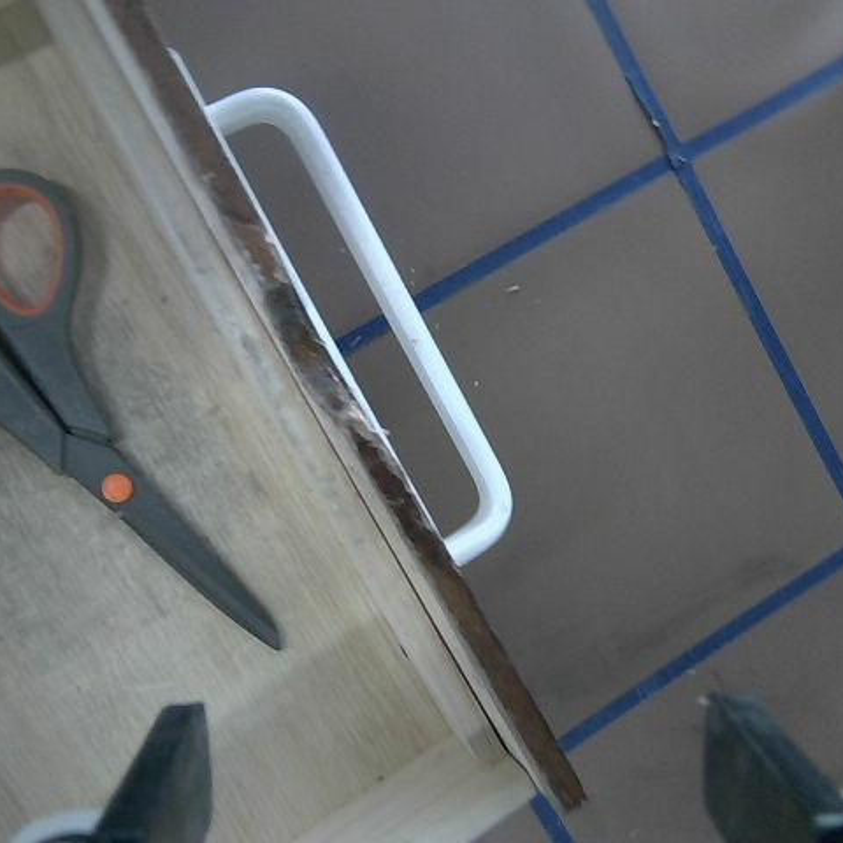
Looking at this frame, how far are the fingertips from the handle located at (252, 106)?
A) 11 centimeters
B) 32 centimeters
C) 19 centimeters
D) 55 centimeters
C
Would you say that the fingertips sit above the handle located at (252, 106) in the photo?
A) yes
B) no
B
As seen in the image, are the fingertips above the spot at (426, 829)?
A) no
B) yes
B
